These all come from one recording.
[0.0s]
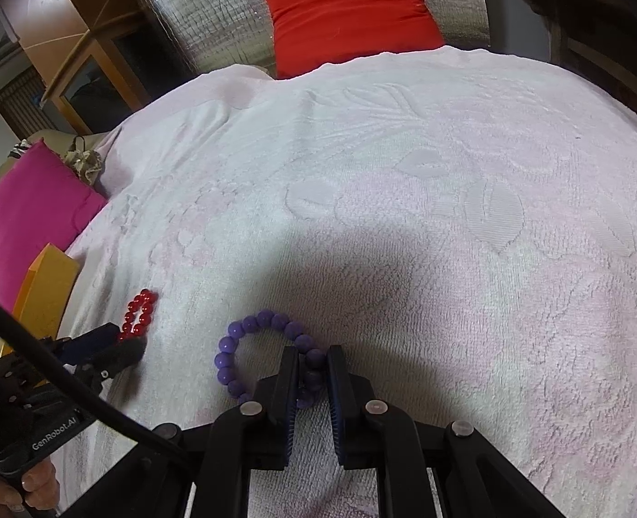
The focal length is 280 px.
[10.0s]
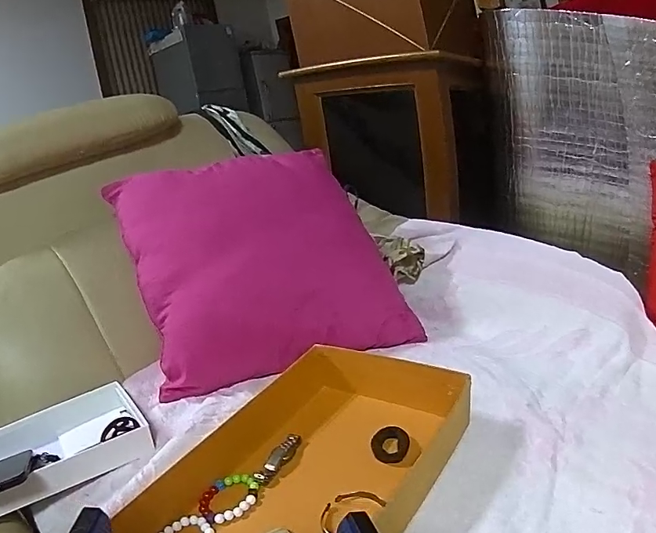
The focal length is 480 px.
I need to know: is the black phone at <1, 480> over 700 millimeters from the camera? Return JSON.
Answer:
{"estimate": false}
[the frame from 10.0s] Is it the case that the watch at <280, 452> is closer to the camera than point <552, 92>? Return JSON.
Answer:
{"estimate": true}
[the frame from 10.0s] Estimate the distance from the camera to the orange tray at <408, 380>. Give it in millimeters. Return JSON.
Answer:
{"estimate_mm": 516}
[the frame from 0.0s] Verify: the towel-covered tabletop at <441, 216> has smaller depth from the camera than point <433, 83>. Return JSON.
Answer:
{"estimate": true}
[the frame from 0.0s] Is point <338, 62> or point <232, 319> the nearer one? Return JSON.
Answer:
{"estimate": "point <232, 319>"}
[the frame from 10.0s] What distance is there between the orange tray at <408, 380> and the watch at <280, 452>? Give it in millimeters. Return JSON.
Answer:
{"estimate_mm": 162}
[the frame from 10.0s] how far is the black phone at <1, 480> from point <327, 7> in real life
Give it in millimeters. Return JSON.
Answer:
{"estimate_mm": 1182}
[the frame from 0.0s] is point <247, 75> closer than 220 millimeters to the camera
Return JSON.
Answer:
{"estimate": false}
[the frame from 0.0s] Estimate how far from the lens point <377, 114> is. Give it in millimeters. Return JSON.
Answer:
{"estimate_mm": 240}
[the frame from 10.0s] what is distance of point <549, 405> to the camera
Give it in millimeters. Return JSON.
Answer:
{"estimate_mm": 521}
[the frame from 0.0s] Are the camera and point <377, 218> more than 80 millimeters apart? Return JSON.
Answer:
{"estimate": true}
